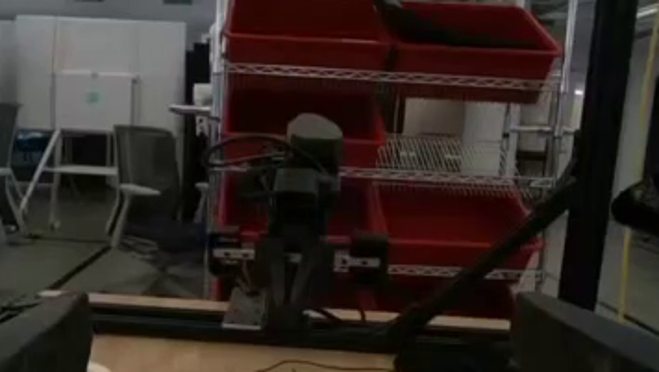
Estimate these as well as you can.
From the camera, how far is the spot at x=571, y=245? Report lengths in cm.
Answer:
75.3
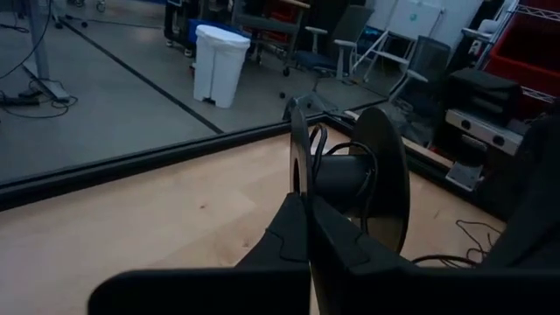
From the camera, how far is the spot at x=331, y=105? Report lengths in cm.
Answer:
321.0
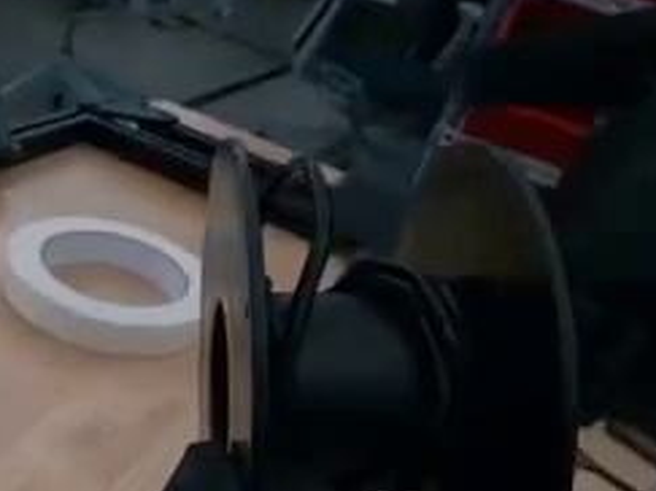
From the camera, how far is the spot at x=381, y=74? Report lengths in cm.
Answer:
303.0
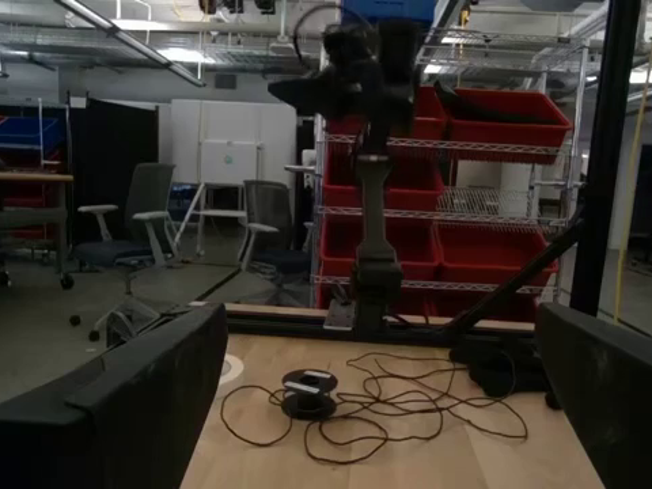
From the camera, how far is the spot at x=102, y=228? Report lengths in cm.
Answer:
327.1
